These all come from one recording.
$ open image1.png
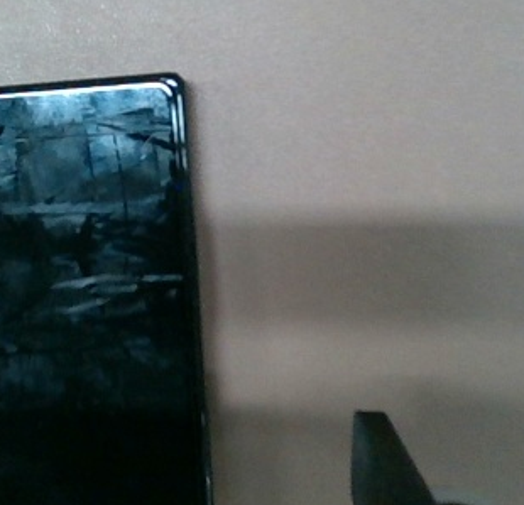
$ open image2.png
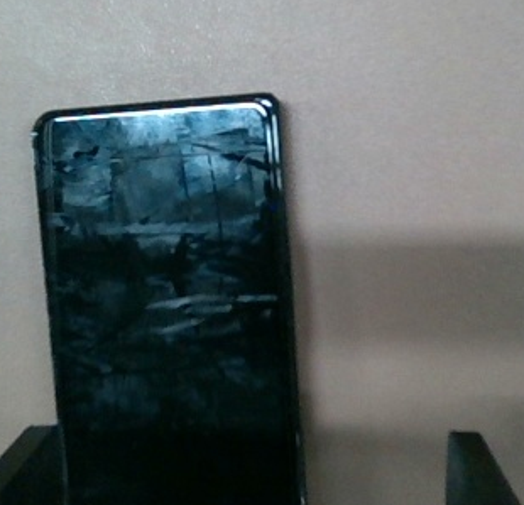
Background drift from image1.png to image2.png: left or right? right
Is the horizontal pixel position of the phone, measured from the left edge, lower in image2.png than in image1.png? no
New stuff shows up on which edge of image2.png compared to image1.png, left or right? left
